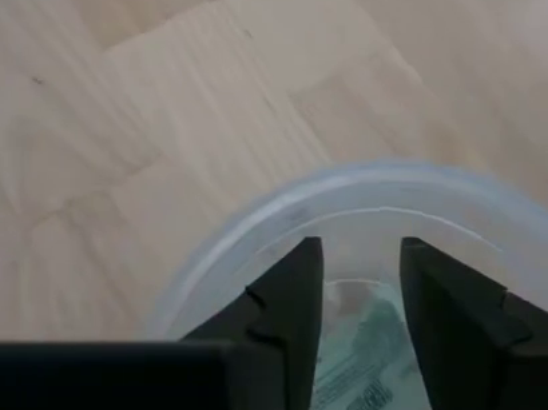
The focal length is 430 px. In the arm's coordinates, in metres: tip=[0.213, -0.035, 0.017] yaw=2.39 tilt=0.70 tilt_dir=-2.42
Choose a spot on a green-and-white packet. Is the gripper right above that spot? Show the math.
Green-and-white packet: at (358, 351)
Where the gripper would land: (341, 270)
Error right in the image: about 0.004 m
Error up in the image: about -0.025 m
Image right, in the arm's axes = (cos(yaw), sin(yaw)) = (cos(2.39), sin(2.39)) = (-0.731, 0.683)
Image up, in the arm's axes = (-sin(yaw), cos(yaw)) = (-0.683, -0.731)
Move = error right * image right + error up * image up = 0.004 * (-0.731, 0.683) + (-0.025) * (-0.683, -0.731) = (0.014, 0.021) m
Goal = tip + move = (0.213, -0.035) + (0.014, 0.021) = (0.227, -0.014) m
Length of the move = sqrt(0.014^2 + 0.021^2) = 0.025 m
Lined up (within 0.02 m)? 0.025 >= 0.02, so no
